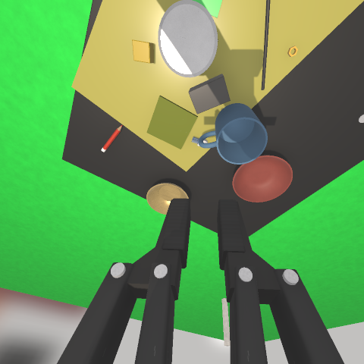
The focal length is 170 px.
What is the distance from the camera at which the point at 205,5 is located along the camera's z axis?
10.28 inches

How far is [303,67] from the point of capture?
0.938ft

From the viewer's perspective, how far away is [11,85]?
1.081m

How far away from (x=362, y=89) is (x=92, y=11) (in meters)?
0.497

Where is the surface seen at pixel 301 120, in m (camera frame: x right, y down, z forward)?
(0.257, -0.131, 0.337)

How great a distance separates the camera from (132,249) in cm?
202.3

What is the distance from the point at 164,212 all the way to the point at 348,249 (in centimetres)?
215.5

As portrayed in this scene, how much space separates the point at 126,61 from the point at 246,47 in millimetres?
215

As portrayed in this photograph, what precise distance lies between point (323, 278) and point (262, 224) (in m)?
2.350

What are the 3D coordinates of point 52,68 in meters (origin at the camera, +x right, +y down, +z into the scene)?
(-0.676, -0.603, 0.990)

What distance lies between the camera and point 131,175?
1.615 feet

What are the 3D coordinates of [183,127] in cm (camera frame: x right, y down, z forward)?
(0.7, -11.9, 37.8)

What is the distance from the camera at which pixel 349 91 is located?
11.55 inches

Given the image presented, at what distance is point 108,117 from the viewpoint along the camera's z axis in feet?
1.313

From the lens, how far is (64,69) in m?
0.983

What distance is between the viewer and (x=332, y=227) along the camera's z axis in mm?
1415
